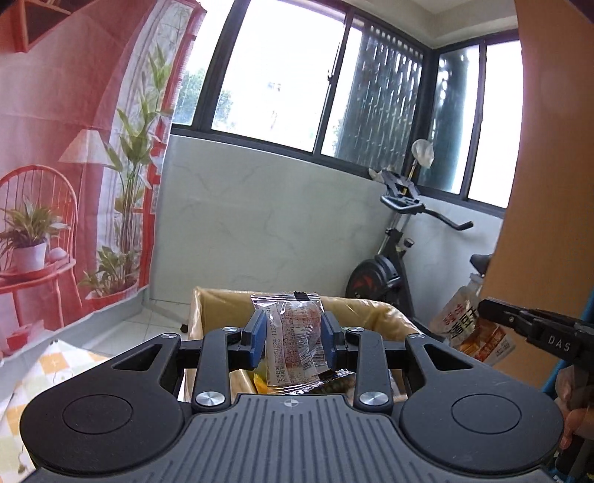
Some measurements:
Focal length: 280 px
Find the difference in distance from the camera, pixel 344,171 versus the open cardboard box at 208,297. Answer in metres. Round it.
1.4
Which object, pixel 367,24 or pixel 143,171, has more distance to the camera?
pixel 367,24
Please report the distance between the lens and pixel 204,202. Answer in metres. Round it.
1.5
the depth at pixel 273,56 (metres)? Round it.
1.5
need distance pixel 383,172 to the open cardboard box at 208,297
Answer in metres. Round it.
1.4
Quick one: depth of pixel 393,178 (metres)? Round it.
1.4
